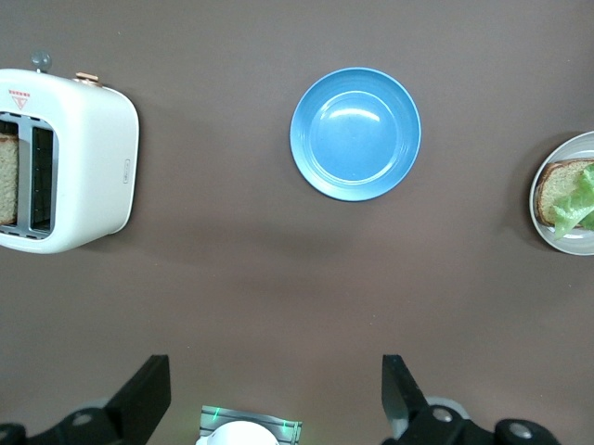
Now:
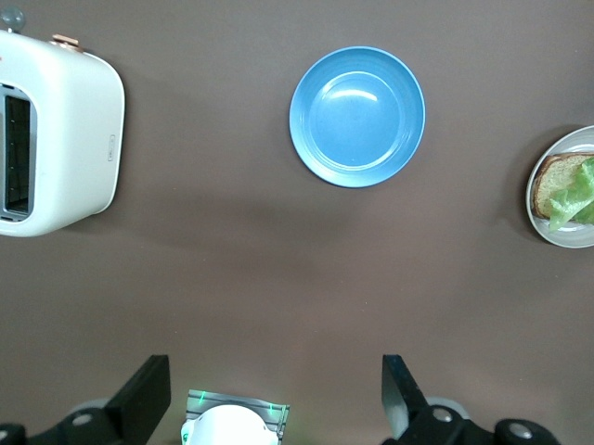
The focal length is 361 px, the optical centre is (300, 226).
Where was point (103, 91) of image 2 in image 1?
[118, 120]
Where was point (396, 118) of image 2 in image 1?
[393, 133]
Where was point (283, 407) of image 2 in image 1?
[295, 424]
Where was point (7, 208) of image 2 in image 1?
[32, 227]
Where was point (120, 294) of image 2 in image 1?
[135, 310]
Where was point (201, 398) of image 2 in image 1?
[215, 414]
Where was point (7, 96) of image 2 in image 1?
[34, 127]
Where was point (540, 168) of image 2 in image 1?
[541, 175]
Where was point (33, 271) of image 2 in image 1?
[57, 289]
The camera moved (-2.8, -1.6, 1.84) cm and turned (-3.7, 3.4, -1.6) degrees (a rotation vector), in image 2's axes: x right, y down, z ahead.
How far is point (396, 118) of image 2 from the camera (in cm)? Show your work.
In image 1: (393, 133)
Lens distortion: small
With the camera's turn undone = (393, 133) rotated by (3.7, -3.4, 1.6) degrees = (375, 112)
Disparity in x = 375 - 396 = -21 px
Pixels from centre = 375 - 300 = 75 px
Depth = (focal length * move right - pixels from centre * move ahead) / disparity = (361 * (-2.8) - 75 * 1.84) / (-21) = (-1010.8 - 138) / (-21) = -1148.8 / (-21) = 54.7 cm
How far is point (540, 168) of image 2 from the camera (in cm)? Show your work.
In image 1: (541, 175)
Lens distortion: small
With the camera's turn undone = (541, 175) rotated by (3.7, -3.4, 1.6) degrees = (515, 160)
Disparity in x = 515 - 540 = -25 px
Pixels from centre = 515 - 300 = 215 px
Depth = (focal length * move right - pixels from centre * move ahead) / disparity = (361 * (-2.8) - 215 * 1.84) / (-25) = (-1010.8 - 395.6) / (-25) = -1406.4 / (-25) = 56.3 cm
